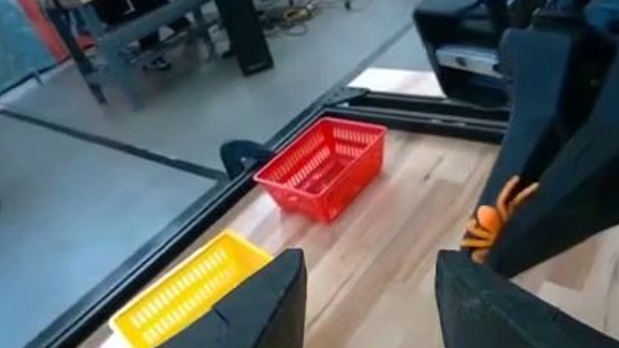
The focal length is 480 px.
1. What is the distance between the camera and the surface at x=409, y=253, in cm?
50.6 centimeters.
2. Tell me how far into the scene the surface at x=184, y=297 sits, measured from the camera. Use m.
0.506 meters.
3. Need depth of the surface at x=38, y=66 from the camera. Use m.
4.636 meters.
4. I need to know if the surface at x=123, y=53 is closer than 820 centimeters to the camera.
Yes.
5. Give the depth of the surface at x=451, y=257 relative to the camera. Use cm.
9.8 centimeters.
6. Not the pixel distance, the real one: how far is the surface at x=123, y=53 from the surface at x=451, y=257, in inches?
145.8 inches.
